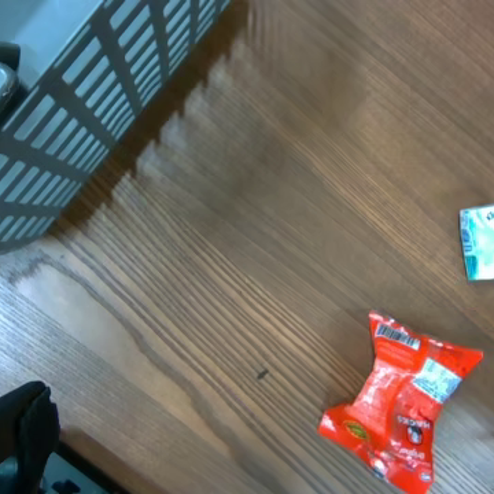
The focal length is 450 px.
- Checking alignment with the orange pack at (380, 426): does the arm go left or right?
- Right, I think.
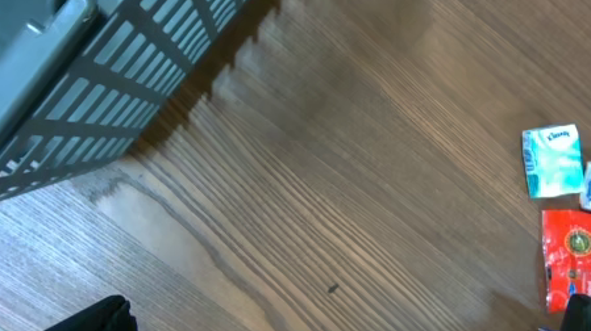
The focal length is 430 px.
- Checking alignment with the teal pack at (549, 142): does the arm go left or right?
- Right, I think.
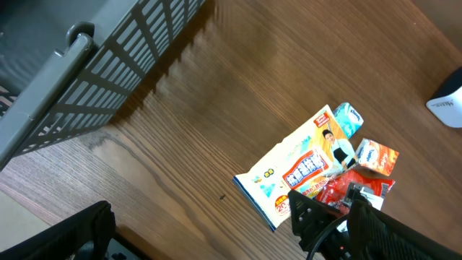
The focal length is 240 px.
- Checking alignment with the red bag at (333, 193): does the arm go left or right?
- Right, I think.
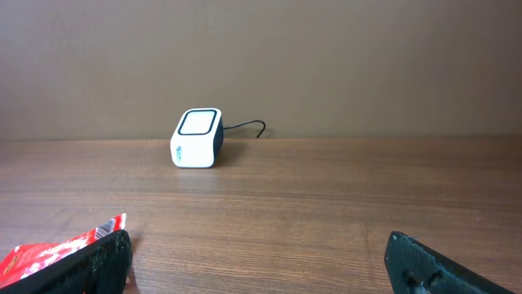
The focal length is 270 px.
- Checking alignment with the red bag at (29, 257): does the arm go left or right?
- Left, I think.
